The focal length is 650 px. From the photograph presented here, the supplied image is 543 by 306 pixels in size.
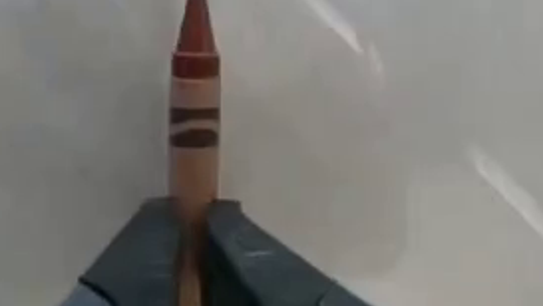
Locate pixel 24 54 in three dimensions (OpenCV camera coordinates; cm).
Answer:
(-4.2, -1.7, 10.5)

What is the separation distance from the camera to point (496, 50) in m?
0.13

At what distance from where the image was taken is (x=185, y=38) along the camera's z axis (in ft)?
0.32

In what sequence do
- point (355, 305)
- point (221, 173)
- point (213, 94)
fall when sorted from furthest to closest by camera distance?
point (221, 173), point (213, 94), point (355, 305)

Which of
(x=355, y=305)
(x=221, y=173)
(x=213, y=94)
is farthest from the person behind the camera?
(x=221, y=173)

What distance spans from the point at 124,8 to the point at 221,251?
0.154ft

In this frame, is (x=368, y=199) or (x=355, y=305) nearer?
(x=355, y=305)

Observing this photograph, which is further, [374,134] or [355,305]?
[374,134]

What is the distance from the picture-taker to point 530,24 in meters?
0.13

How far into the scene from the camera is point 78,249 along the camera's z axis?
114mm

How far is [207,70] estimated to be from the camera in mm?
97

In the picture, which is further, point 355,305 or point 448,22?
point 448,22

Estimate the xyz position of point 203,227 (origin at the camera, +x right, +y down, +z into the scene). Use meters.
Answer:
(-0.011, 0.011, 0.099)

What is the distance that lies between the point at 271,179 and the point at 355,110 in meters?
0.02

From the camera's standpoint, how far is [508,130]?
0.13 m

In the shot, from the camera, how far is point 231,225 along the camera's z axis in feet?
0.31

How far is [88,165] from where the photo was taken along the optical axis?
112 mm

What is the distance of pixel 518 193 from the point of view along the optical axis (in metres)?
0.14

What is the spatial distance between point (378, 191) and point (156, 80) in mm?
47

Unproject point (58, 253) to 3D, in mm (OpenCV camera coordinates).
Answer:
(-39, 19, 113)

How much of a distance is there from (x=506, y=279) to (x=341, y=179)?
0.04 meters

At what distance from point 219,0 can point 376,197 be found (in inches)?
1.86
